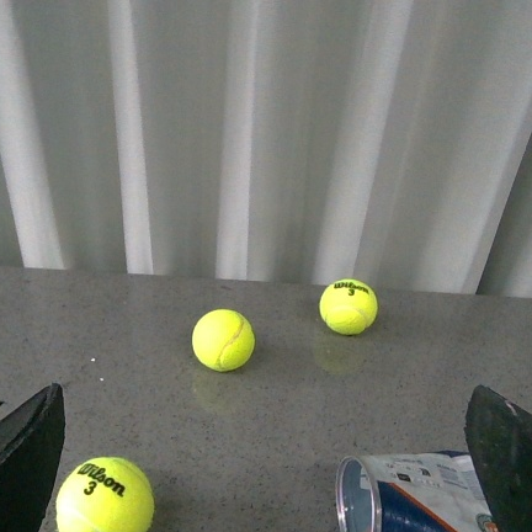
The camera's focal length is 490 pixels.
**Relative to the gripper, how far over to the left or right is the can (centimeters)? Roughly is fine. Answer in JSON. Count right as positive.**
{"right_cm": 11}

